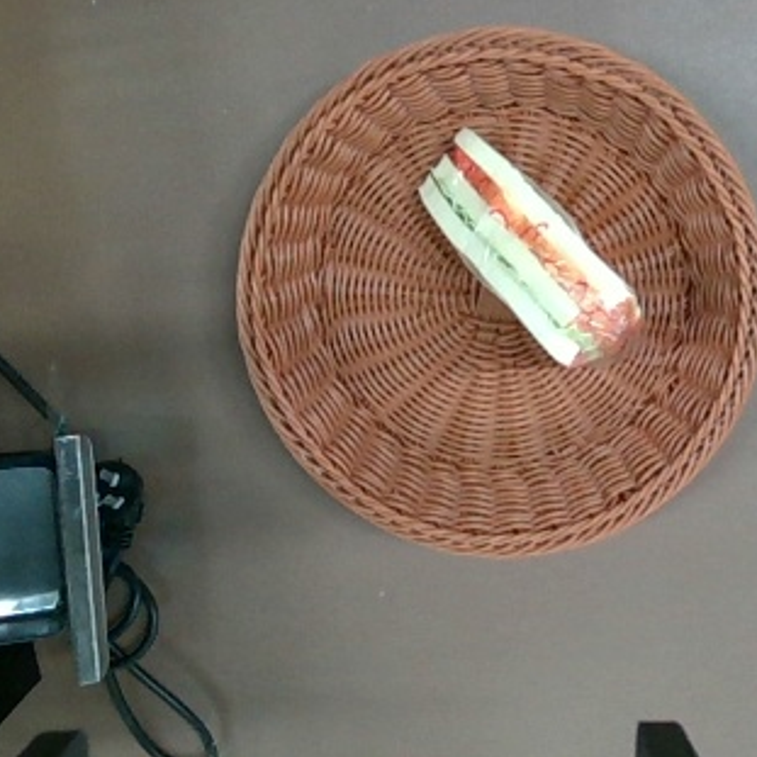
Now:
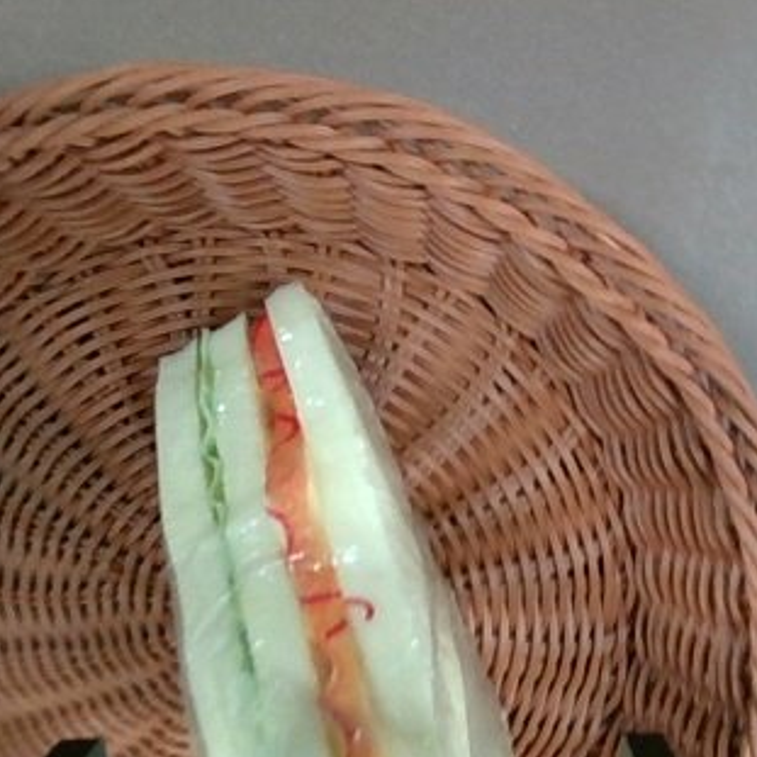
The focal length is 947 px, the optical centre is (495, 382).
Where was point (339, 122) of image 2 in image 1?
[457, 49]
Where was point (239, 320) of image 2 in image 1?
[444, 157]
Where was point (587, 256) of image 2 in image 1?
[579, 59]
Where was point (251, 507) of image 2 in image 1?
[483, 214]
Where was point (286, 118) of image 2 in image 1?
[435, 56]
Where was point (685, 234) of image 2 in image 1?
[628, 39]
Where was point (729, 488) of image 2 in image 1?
[679, 133]
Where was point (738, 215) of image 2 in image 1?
[650, 19]
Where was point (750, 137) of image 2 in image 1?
out of view
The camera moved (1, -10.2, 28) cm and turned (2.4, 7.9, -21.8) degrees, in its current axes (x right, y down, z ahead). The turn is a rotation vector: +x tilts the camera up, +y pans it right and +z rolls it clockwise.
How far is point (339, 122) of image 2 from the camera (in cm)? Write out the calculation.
Same point in image 1: (457, 49)
Lens distortion: small
With the camera's turn undone = (457, 49) rotated by (-2.4, -7.9, 21.8) degrees = (448, 75)
Parallax in x = 448 − 339 = 109 px
Pixels from centre = 448 − 495 = -47 px
Depth = (focal length × move right − pixels from centre × move ahead) ÷ parallax = (947 × 1 − (-47) × 28) ÷ 109 = (947 − (-1316)) ÷ 109 = 2263 ÷ 109 = 20.8 cm
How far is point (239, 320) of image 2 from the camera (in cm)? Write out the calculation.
Same point in image 1: (444, 157)
Lens distortion: small
With the camera's turn undone = (444, 157) rotated by (-2.4, -7.9, 21.8) degrees = (396, 168)
Parallax in x = 396 − 239 = 157 px
Pixels from centre = 396 − 495 = -99 px
Depth = (focal length × move right − pixels from centre × move ahead) ÷ parallax = (947 × 1 − (-99) × 28) ÷ 157 = (947 − (-2772)) ÷ 157 = 3719 ÷ 157 = 23.7 cm
